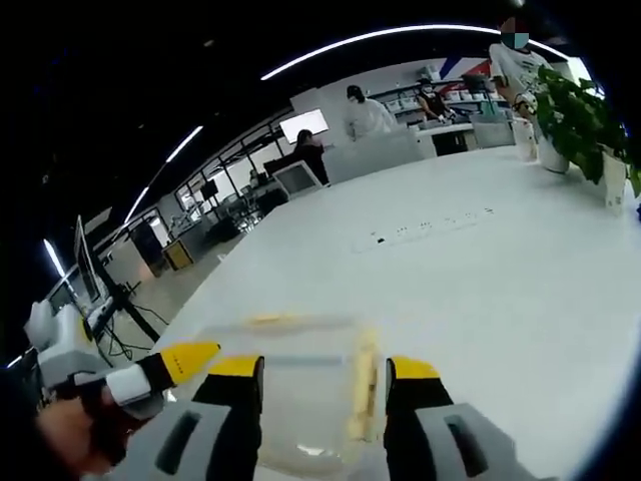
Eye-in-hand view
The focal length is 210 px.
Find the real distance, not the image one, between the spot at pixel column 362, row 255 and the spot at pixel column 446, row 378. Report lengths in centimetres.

23.3

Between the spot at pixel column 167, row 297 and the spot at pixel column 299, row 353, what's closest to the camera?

spot at pixel column 299, row 353

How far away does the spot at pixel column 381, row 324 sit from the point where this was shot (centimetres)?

20.6

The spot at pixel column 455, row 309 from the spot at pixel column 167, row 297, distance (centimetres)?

416.5

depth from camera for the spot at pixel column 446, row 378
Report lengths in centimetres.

12.6

